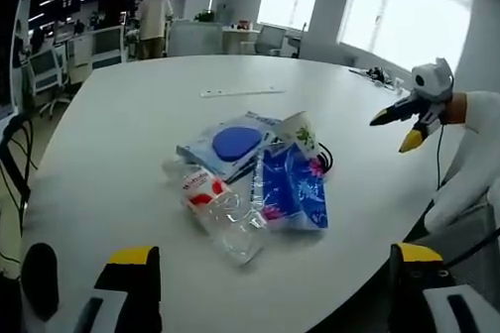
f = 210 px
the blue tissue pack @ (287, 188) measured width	10.9 cm
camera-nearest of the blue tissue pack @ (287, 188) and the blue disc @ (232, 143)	the blue tissue pack
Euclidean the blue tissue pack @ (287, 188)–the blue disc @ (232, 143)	15.2 cm
